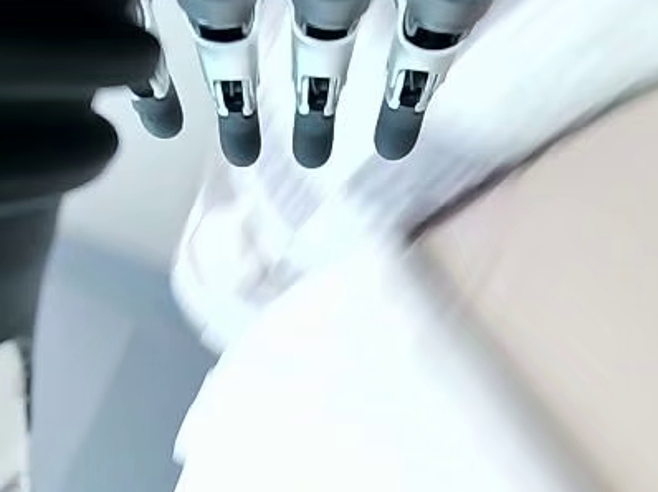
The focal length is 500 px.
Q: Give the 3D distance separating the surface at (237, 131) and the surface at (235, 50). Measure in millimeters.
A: 41
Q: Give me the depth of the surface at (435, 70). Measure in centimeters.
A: 13
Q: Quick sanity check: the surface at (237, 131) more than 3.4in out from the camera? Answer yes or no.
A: yes
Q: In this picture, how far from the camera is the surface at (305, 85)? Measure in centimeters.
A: 15
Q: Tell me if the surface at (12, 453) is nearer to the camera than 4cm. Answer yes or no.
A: no
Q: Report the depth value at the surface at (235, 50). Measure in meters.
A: 0.14
